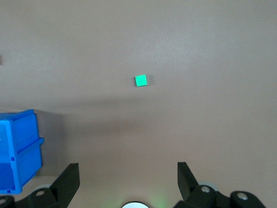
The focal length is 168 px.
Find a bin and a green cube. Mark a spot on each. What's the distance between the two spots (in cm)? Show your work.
Bin: at (19, 149), depth ≈ 54.9 cm
Green cube: at (140, 80), depth ≈ 57.4 cm
Offset in the image plane ≈ 46.3 cm
Depth offset = 57.4 − 54.9 = 2.5 cm
Total distance = √(offset in the image plane² + depth offset²) = √(46.3² + 2.5²) = 46.4 cm
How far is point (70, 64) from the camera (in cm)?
59.4
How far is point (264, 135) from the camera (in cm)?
60.8
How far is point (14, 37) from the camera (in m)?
0.58
